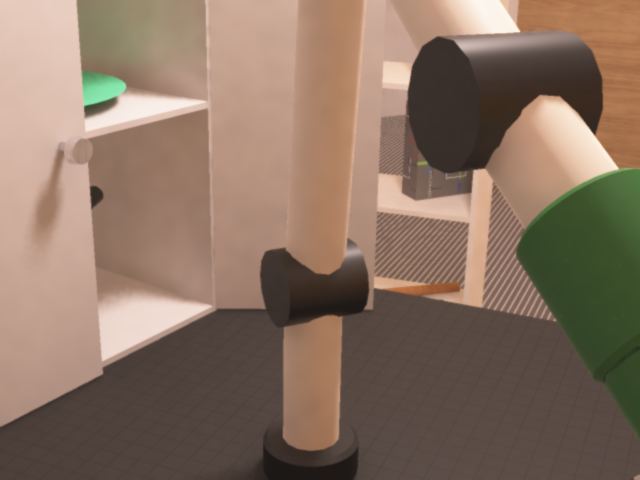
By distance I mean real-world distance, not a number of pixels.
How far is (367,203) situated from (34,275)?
1.291ft

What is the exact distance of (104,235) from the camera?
119.9cm

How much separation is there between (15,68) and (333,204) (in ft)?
1.02

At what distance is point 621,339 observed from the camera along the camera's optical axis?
0.37m

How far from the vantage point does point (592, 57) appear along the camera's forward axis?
43.6 cm

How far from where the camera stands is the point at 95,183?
3.872 feet

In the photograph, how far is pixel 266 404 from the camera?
922 millimetres

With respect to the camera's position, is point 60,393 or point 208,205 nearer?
point 60,393

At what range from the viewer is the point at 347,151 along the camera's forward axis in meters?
0.69

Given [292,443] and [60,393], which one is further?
[60,393]

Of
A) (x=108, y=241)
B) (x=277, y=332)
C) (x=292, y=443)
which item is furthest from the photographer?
(x=108, y=241)

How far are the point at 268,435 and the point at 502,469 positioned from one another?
21.0 centimetres

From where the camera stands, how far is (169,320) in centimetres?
108.0

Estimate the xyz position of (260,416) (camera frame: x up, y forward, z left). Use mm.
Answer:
(-171, 901, 57)

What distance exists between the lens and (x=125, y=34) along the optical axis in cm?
107.6

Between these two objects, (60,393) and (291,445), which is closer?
(291,445)

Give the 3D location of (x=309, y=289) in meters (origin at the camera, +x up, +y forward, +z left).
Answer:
(-0.038, 0.723, 0.008)

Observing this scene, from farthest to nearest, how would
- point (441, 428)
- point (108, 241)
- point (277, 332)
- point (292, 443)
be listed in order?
point (108, 241), point (277, 332), point (441, 428), point (292, 443)

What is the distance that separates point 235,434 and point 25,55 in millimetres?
388

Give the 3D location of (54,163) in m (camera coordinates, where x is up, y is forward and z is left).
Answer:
(0.070, 0.854, 0.243)

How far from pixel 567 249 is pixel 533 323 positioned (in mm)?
745

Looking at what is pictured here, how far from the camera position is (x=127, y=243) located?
1.18m

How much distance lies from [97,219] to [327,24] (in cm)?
63.8
